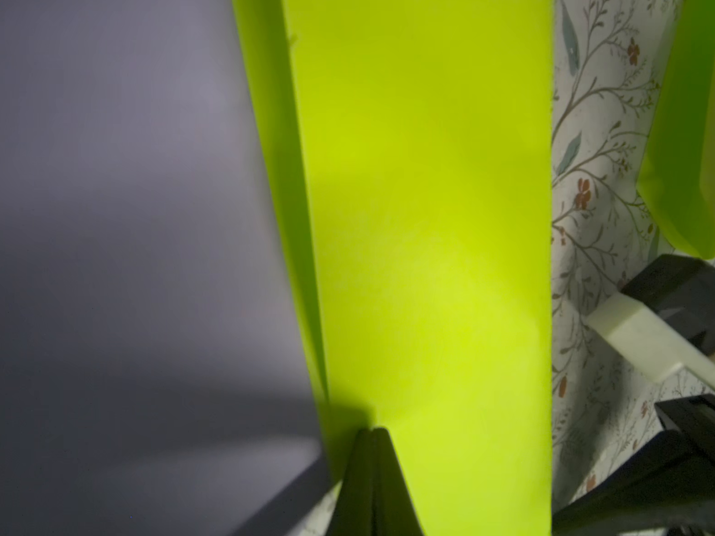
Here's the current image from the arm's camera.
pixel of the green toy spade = Not in frame
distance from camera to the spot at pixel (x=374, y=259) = 0.088 m
